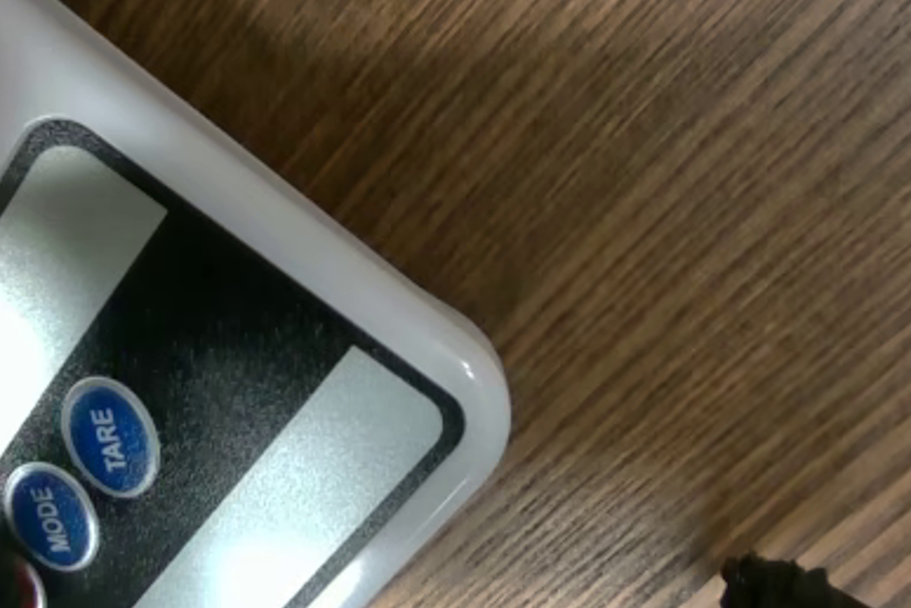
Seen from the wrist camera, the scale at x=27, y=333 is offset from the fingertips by 4 centimeters to the left.
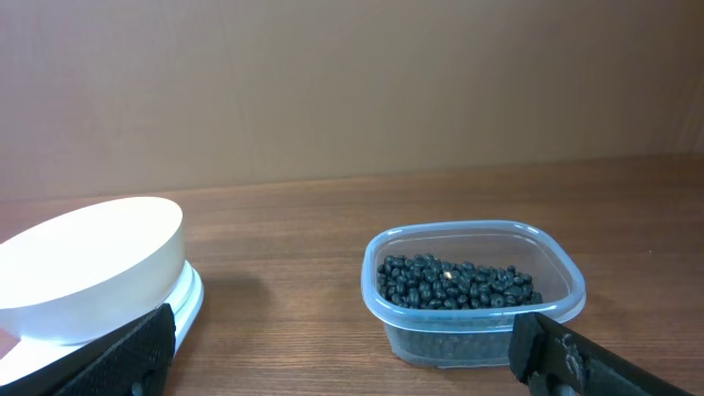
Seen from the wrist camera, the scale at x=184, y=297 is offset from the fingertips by 16 centimeters to the left.
